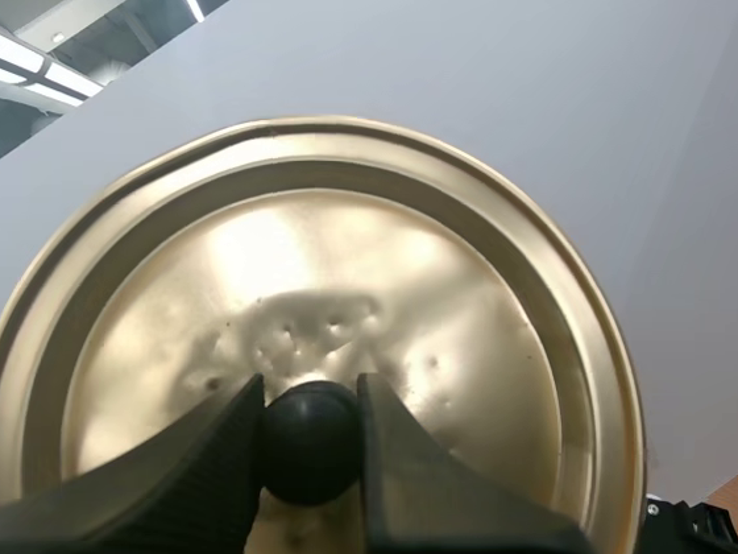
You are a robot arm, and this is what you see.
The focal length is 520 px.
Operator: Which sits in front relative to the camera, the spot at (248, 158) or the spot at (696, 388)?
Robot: The spot at (248, 158).
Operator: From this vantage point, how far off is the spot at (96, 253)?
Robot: 14.5 cm.
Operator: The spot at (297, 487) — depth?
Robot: 11.6 cm.
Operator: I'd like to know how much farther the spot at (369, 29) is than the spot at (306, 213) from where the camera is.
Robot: 33.2 cm.
